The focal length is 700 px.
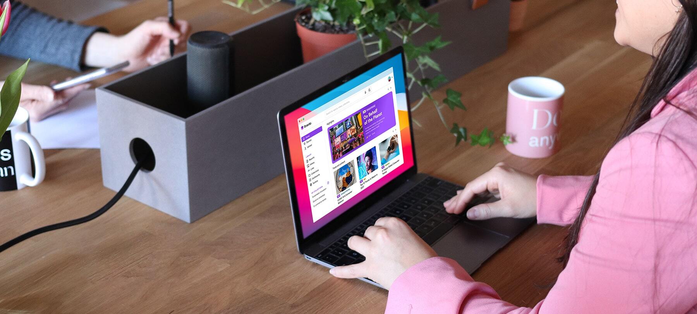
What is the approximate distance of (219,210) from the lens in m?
1.05

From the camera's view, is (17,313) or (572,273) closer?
(572,273)

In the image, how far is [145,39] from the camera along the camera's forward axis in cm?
146

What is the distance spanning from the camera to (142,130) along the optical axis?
3.31 feet

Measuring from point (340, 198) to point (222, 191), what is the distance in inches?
7.6

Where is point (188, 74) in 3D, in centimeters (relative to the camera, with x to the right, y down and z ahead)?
(-26, -13, 112)

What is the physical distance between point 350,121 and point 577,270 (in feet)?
1.33

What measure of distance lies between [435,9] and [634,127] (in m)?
0.74

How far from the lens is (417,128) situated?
129 cm

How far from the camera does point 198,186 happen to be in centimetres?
100

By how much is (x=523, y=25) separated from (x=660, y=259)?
1.18 meters

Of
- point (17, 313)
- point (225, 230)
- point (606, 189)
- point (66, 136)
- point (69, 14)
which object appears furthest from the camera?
point (69, 14)

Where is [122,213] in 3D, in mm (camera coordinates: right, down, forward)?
(-335, 84, 1034)

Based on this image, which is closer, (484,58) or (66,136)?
(66,136)

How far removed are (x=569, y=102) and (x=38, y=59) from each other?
109 cm

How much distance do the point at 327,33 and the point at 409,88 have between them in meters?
0.20

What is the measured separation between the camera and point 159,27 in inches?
56.7

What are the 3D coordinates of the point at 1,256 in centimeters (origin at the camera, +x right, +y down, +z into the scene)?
(-47, 13, 94)

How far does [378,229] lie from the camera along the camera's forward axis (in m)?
0.89

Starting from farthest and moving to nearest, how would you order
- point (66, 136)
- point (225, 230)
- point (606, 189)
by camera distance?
point (66, 136) → point (225, 230) → point (606, 189)

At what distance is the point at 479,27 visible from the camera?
1.48m

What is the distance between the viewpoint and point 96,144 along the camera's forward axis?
1.19 metres
